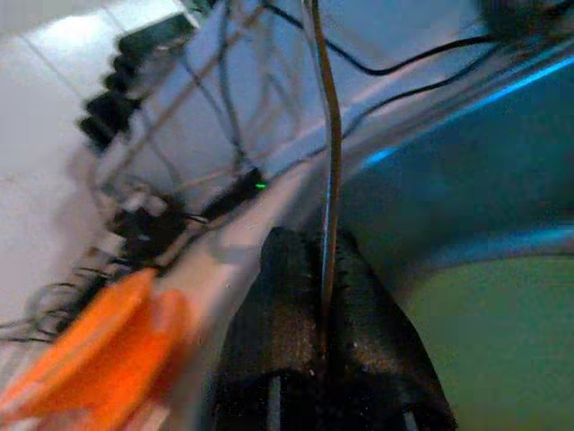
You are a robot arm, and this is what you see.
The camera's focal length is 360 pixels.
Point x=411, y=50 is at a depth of 38.0 cm.
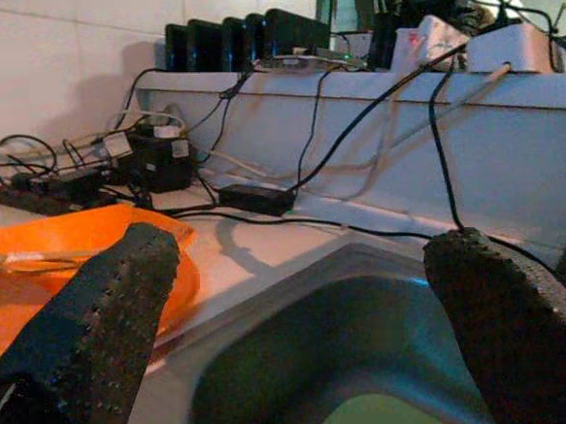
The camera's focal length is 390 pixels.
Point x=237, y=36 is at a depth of 76.3 cm.
